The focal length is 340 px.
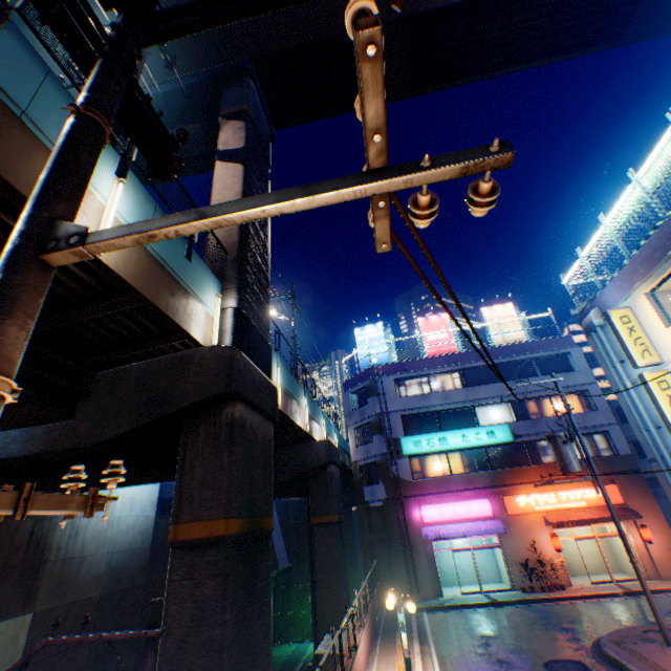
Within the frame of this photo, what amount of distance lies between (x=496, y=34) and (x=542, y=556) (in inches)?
1172

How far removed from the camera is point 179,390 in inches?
338

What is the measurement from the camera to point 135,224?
160 cm

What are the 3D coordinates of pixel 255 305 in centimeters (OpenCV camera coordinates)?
(-281, -105, 1177)

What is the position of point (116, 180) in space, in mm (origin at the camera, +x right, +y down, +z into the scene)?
(-4365, -3088, 6699)

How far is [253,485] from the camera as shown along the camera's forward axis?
8.97 metres

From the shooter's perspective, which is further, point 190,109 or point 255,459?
point 190,109

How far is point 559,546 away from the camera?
2019cm

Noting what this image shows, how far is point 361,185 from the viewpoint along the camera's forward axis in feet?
4.76

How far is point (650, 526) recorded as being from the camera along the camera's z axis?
20.3 metres

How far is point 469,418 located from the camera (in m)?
25.5

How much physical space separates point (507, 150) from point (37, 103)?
283 inches

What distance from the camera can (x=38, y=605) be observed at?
1206 centimetres

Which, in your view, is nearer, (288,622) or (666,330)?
(666,330)

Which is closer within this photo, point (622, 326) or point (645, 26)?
point (622, 326)

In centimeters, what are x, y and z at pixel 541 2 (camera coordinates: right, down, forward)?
(1009, -1631, 1644)

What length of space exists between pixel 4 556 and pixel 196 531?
942 cm

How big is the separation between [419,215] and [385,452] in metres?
25.2

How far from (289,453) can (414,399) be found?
10.7m

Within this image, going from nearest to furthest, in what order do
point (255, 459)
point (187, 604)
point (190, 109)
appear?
point (187, 604) → point (255, 459) → point (190, 109)

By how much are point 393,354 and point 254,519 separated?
23.3 m

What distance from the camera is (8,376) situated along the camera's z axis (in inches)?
54.5

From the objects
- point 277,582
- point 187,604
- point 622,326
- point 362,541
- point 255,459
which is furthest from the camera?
point 277,582
